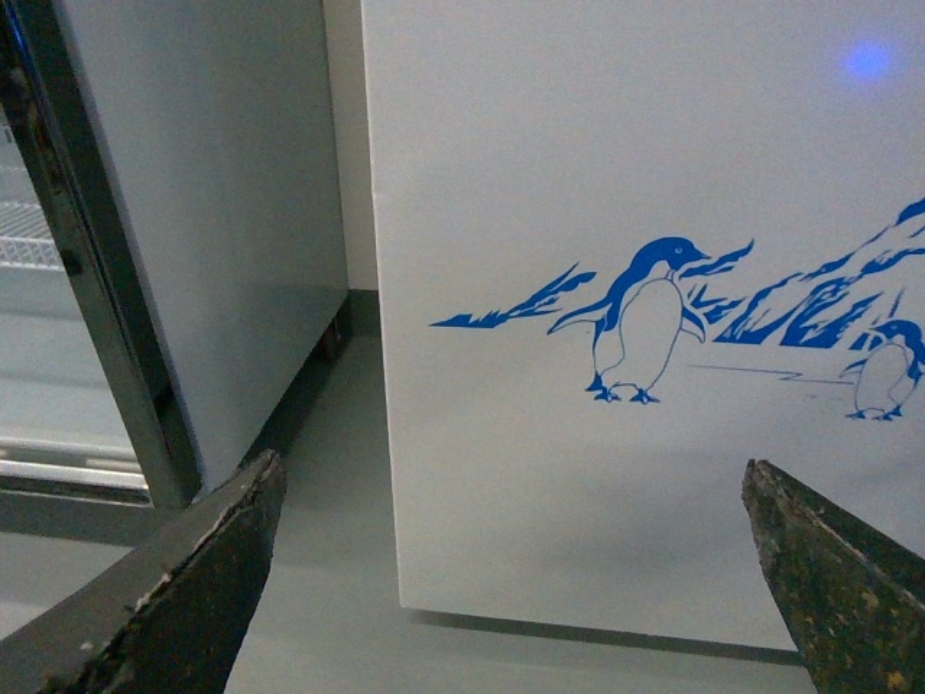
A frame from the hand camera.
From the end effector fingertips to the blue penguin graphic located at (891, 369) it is thirty-seven centimetres.
